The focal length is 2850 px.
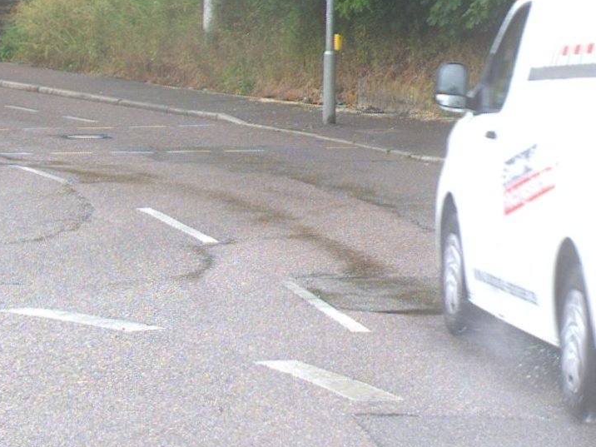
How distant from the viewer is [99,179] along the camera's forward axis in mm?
27772

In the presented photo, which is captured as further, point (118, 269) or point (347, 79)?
point (347, 79)

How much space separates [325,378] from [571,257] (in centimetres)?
148

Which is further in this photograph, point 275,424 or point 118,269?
point 118,269

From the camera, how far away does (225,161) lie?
31.2 meters

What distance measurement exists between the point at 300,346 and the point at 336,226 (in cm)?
805

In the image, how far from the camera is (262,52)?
142 ft

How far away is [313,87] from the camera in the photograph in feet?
134

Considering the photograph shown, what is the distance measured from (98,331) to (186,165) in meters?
15.1

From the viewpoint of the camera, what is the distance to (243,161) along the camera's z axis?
1235 inches

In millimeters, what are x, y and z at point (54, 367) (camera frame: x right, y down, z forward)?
(-1204, 709, 14197)

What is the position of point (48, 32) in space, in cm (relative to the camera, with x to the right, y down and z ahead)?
(-429, -325, 4913)

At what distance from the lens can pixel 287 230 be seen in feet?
74.1

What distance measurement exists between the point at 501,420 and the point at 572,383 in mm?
1122

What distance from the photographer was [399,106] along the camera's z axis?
39048 mm

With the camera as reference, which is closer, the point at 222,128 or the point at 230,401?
the point at 230,401

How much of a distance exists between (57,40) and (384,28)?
31.4ft

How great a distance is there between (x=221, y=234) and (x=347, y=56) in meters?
18.9

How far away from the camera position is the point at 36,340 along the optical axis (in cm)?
1545

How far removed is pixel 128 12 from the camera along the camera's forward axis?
4677cm

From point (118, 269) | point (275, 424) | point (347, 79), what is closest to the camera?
point (275, 424)

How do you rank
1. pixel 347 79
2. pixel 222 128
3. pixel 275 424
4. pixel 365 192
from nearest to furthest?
pixel 275 424 < pixel 365 192 < pixel 222 128 < pixel 347 79

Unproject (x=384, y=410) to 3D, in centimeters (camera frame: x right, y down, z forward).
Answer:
(38, 81, 1249)
